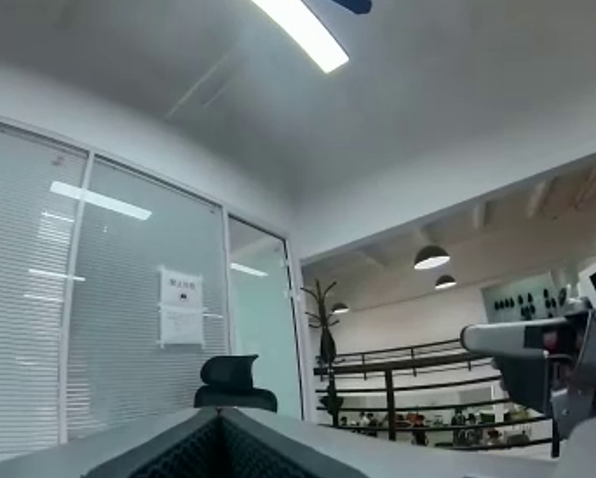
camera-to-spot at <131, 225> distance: 1.3 meters
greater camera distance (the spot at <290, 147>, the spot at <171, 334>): The spot at <290, 147>
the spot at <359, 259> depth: 6.7 meters
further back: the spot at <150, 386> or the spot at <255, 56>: The spot at <255, 56>
